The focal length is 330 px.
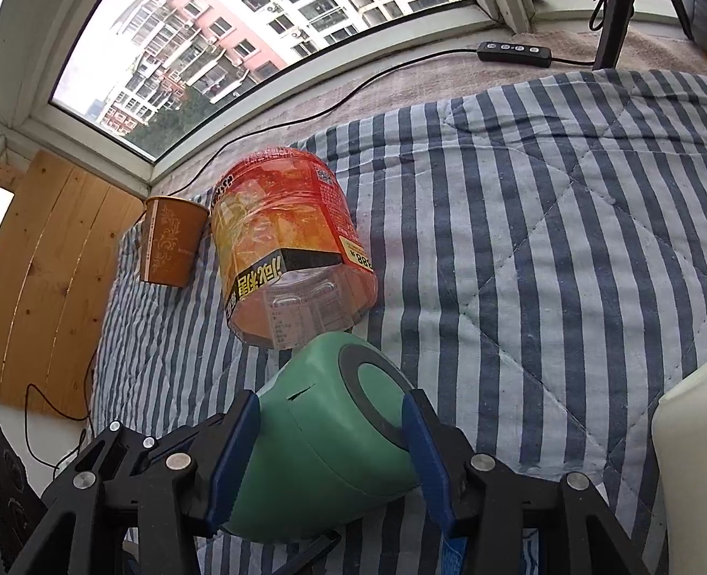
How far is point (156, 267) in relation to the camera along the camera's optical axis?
0.934 ft

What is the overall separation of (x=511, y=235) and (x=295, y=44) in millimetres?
380

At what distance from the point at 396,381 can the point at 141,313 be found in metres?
0.373

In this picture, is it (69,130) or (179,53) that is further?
(69,130)

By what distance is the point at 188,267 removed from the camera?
311mm

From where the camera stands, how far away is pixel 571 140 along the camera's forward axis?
0.163m

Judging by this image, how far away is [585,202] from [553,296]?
0.197ft

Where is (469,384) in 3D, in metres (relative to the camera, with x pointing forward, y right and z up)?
(0.152, 0.058, -0.047)

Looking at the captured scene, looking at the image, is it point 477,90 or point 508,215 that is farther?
point 477,90

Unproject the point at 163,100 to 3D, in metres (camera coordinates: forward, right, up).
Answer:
(0.428, -0.308, 0.322)

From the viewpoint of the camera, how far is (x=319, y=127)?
318 millimetres

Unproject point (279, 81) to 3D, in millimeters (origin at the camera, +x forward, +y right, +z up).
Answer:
(388, -95, 286)

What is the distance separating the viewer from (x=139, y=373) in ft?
1.054

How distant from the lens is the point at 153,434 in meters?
0.272

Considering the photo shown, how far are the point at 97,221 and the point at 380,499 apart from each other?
0.659 metres

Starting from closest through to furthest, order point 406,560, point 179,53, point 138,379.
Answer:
point 406,560, point 138,379, point 179,53

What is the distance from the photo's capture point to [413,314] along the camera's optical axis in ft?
0.592

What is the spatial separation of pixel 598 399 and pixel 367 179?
20.3 centimetres

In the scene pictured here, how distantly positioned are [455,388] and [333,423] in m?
0.078

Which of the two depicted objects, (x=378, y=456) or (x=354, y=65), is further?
(x=354, y=65)

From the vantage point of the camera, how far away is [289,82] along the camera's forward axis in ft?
1.233

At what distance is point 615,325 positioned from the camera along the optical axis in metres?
0.122

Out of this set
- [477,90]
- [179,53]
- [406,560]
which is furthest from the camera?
[179,53]
